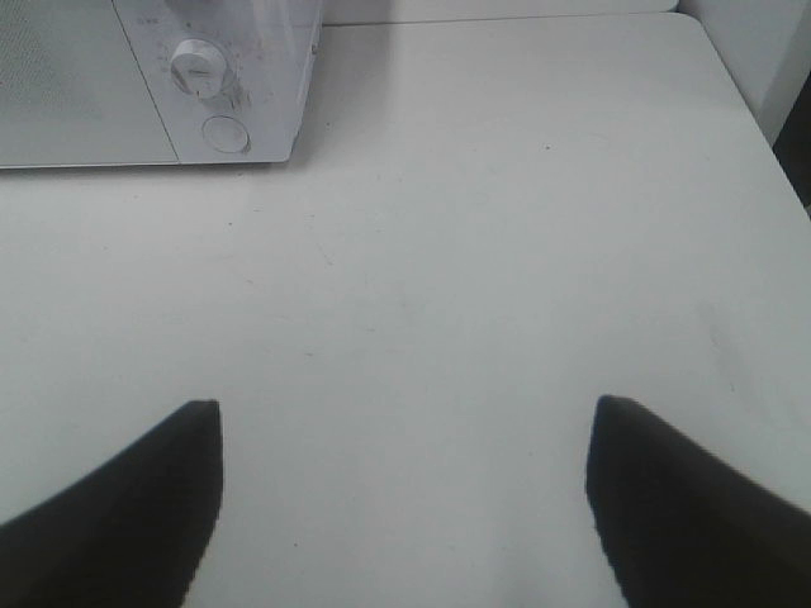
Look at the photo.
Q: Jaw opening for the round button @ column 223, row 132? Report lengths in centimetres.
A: around 3.5 centimetres
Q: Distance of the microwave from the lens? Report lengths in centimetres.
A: around 47.0 centimetres
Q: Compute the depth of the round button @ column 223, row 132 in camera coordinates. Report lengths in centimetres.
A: around 50.3 centimetres
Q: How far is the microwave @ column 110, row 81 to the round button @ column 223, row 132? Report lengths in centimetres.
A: around 8.5 centimetres
